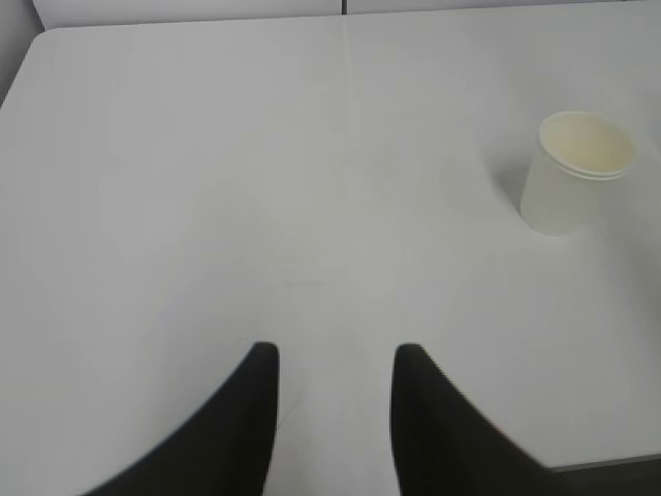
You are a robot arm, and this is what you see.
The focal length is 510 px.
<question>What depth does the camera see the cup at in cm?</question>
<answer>The camera is 41.4 cm from the cup.</answer>
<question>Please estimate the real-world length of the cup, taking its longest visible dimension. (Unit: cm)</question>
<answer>Somewhere around 9.6 cm.</answer>
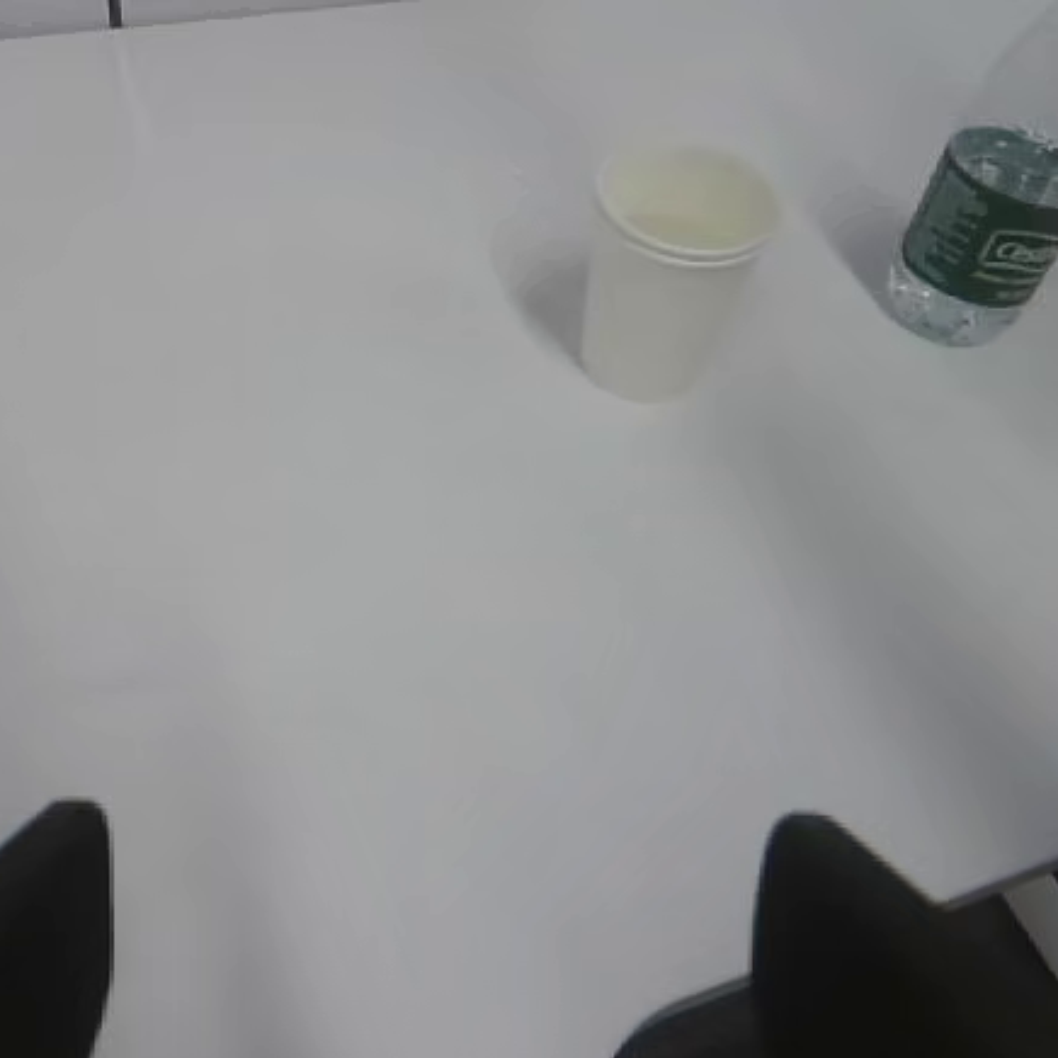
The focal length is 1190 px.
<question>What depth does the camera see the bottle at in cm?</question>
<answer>The camera is 45.1 cm from the bottle.</answer>
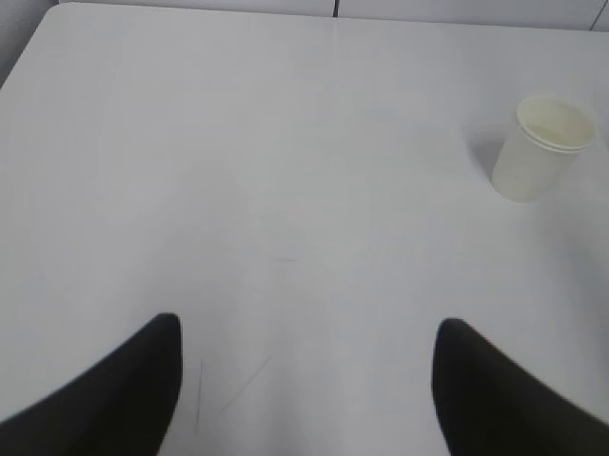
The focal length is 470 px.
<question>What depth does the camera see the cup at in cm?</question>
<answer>The camera is 42.6 cm from the cup.</answer>
